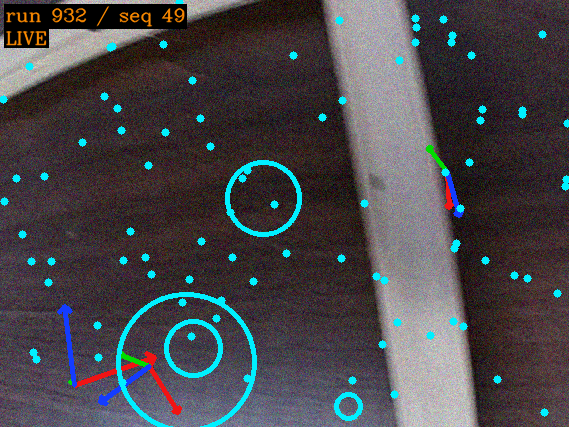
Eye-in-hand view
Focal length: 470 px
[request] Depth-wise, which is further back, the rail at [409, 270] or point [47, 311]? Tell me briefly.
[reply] Comparing point [47, 311] and the rail at [409, 270], the more distant object is point [47, 311].
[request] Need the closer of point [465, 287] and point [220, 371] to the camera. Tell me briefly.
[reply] Of point [465, 287] and point [220, 371], the camera is closer to point [465, 287].
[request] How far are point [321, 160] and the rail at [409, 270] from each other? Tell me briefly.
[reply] Straight-line distance, point [321, 160] to the rail at [409, 270]: 52 mm.
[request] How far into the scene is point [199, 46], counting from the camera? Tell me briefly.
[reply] In this image, the depth of point [199, 46] is roughly 178 mm.
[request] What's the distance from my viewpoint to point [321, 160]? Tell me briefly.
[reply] Looking through the camera, point [321, 160] is about 165 mm away.
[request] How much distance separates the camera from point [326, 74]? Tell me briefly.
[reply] The distance from the camera to point [326, 74] is 165 mm.
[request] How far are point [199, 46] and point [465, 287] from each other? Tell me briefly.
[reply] Point [199, 46] and point [465, 287] sit about 135 mm from each other.
